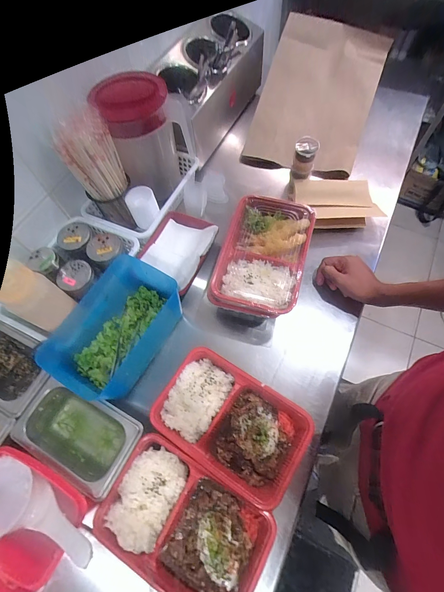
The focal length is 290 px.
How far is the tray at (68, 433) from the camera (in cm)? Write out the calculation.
Edge pixels: (29, 404), (124, 465)
Actual size ≈ 17.1 cm
Size in pixels = √((124 − 29)² + (465 − 404)²) = 113 px
Depth = focal length × actual size ÷ size in pixels = 290 × 17.1 ÷ 113 = 43.9 cm
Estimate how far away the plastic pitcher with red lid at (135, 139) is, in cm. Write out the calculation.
Edge pixels: (103, 79), (165, 202)
Actual size ≈ 27.2 cm
Size in pixels = √((165 − 103)² + (202 − 79)²) = 138 px
Depth = focal length × actual size ÷ size in pixels = 290 × 27.2 ÷ 138 = 57.2 cm
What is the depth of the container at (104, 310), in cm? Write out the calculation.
Edge pixels: (162, 272), (70, 391)
Actual size ≈ 25.5 cm
Size in pixels = √((162 − 70)² + (391 − 272)²) = 150 px
Depth = focal length × actual size ÷ size in pixels = 290 × 25.5 ÷ 150 = 49.3 cm
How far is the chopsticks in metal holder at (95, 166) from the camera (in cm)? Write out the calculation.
Edge pixels: (66, 118), (136, 228)
Actual size ≈ 24.4 cm
Size in pixels = √((136 − 66)² + (228 − 118)²) = 130 px
Depth = focal length × actual size ÷ size in pixels = 290 × 24.4 ÷ 130 = 54.4 cm
